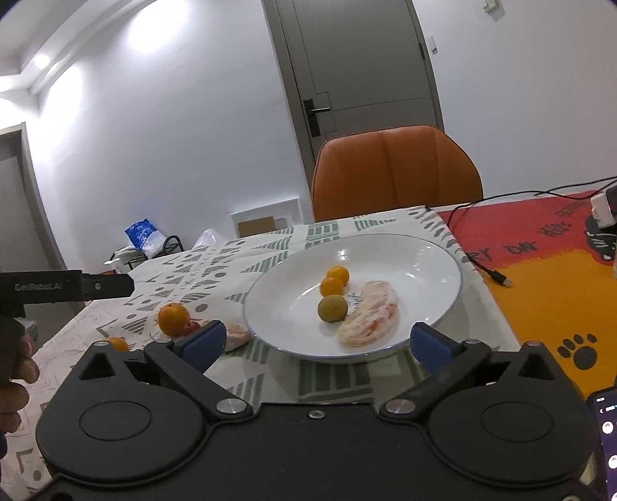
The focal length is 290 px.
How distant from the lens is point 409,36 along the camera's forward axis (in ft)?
4.25

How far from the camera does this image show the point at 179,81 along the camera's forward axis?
1489mm

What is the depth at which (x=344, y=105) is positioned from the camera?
1.52 metres

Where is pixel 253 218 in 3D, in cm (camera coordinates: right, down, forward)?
(-40.7, -23.2, 180.3)

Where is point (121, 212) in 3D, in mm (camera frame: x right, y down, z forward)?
(-1560, -331, 1891)

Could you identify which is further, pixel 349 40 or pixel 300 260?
pixel 349 40

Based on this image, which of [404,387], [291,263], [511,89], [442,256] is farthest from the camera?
[511,89]

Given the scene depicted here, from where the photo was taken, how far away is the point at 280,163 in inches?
66.64

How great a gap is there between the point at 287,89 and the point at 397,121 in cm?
67.9

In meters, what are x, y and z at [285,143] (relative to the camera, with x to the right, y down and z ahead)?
(-0.193, -0.666, 1.640)

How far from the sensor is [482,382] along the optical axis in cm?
7.4

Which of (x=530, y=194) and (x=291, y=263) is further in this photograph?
(x=530, y=194)

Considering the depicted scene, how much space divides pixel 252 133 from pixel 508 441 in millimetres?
1822

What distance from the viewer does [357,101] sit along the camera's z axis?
1.50 meters

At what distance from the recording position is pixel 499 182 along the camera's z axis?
1.04m

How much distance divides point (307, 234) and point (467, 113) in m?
1.18

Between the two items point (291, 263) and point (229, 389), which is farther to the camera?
point (291, 263)

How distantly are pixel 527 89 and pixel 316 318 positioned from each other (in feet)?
3.20

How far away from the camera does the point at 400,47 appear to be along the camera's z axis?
1.33 m

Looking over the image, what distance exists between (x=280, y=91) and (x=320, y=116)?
290 millimetres

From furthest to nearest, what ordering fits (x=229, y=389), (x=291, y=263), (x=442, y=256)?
(x=291, y=263), (x=442, y=256), (x=229, y=389)

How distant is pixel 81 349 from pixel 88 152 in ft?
7.53

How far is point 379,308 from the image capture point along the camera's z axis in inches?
9.33
